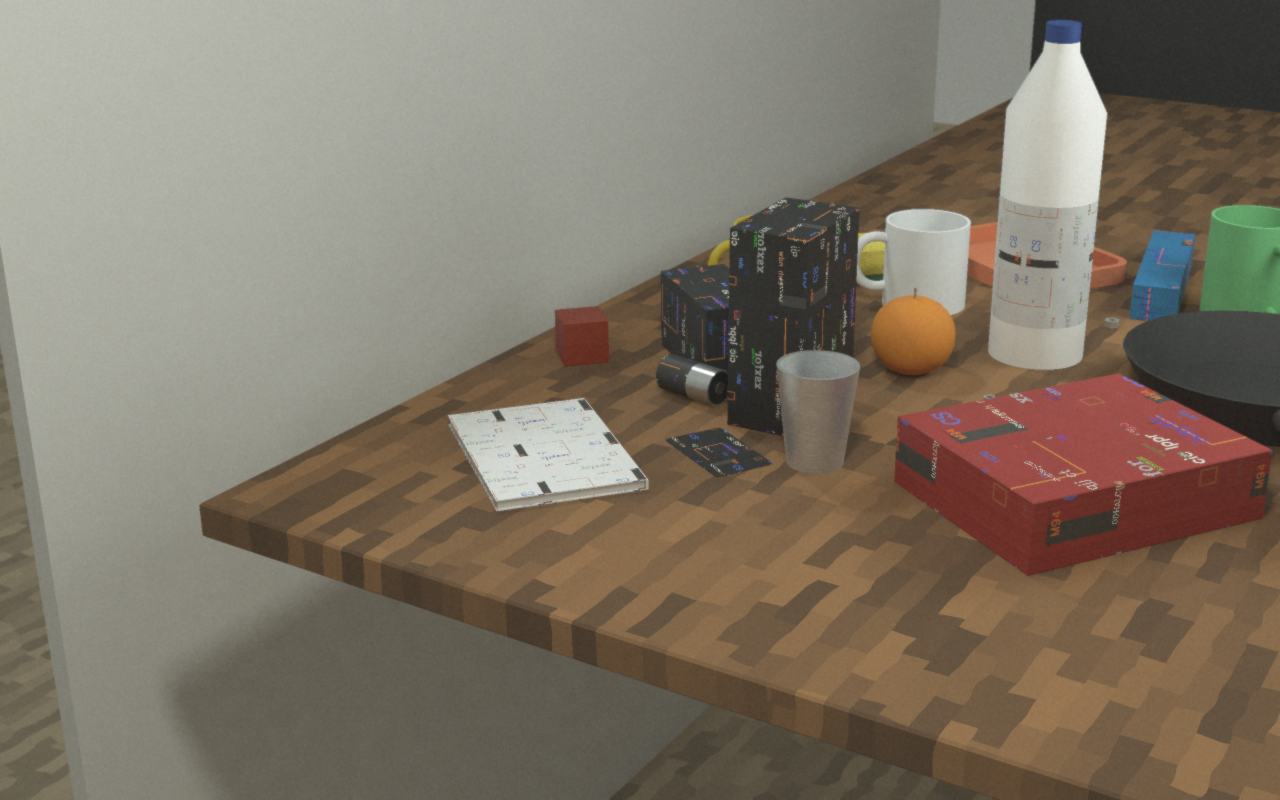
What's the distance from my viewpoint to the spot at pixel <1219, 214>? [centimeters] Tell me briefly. I'd say 164 cm.
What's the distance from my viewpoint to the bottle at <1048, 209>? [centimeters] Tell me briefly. I'd say 149 cm.
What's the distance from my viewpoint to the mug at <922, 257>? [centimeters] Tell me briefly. I'd say 166 cm.
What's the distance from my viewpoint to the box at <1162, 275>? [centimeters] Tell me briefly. I'd say 169 cm.
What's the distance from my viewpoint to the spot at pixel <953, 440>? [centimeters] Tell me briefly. I'd say 125 cm.
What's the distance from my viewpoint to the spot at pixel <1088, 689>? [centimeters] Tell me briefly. I'd say 104 cm.
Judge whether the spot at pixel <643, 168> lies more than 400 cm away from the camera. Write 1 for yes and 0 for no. 0
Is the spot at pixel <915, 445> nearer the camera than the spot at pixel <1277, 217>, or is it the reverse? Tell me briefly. Pretty sure it's the spot at pixel <915, 445>.
